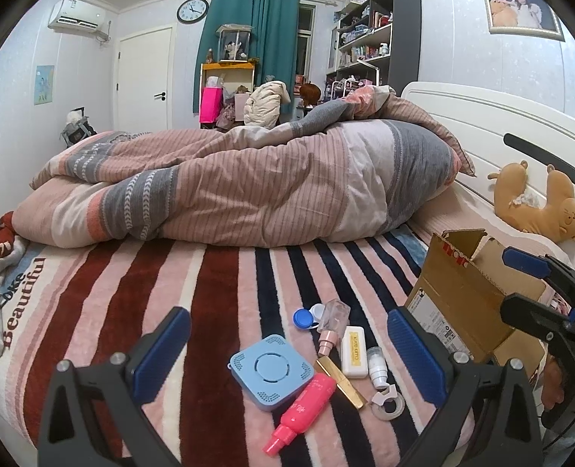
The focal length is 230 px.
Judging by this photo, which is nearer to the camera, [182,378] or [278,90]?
[182,378]

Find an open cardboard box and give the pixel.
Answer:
(462,299)

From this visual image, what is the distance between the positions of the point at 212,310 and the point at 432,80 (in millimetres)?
1737

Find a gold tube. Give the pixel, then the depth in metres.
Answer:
(342, 382), 0.236 metres

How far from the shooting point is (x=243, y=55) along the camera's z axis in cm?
202.7

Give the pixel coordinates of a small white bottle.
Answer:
(377, 367)

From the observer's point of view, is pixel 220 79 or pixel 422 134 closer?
pixel 422 134

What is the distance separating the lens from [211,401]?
8.15 inches

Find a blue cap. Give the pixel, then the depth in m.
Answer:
(303, 319), 0.321 m

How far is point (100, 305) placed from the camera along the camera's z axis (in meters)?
0.29

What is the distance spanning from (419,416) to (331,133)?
0.56 m

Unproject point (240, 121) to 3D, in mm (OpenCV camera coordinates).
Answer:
(-506, -1211, 2274)

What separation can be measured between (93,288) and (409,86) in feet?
5.93

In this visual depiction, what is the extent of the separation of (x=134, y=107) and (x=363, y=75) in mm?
2787

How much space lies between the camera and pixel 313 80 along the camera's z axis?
249.0cm

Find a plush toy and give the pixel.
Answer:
(535,218)

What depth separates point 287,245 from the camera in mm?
509

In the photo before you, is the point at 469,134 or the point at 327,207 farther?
the point at 469,134

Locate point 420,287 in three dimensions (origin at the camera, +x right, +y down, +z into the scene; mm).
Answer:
(180, 72, 271)

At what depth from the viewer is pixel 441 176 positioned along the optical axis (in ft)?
1.64

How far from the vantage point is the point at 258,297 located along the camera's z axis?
0.37 meters

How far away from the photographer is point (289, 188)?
479 millimetres

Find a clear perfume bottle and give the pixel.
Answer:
(330, 325)
